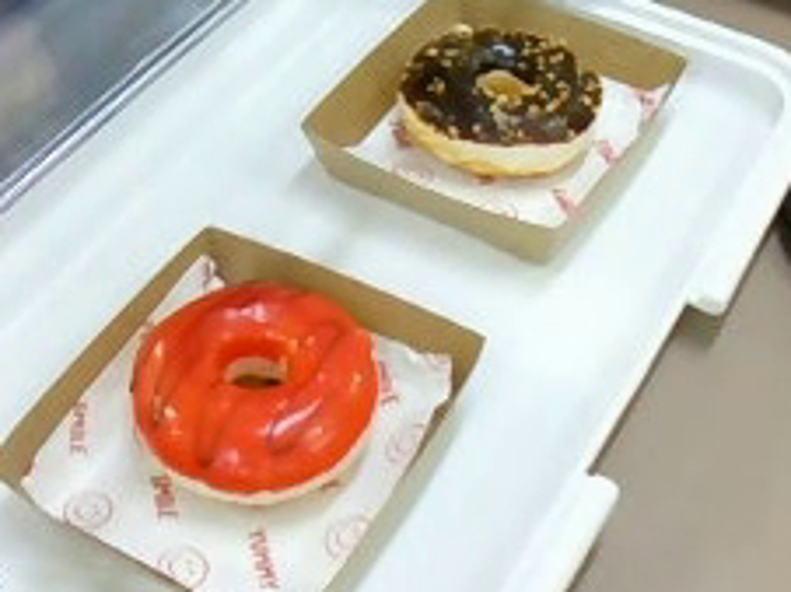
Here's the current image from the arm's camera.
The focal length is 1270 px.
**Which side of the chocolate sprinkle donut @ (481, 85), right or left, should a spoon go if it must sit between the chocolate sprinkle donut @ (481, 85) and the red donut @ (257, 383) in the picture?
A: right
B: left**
B

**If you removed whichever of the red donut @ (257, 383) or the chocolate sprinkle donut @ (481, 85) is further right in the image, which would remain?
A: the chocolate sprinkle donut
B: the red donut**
B

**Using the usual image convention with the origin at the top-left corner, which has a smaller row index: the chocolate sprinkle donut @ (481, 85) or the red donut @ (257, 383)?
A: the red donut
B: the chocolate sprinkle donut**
B

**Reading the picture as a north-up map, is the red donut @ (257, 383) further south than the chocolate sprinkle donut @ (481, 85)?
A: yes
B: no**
A

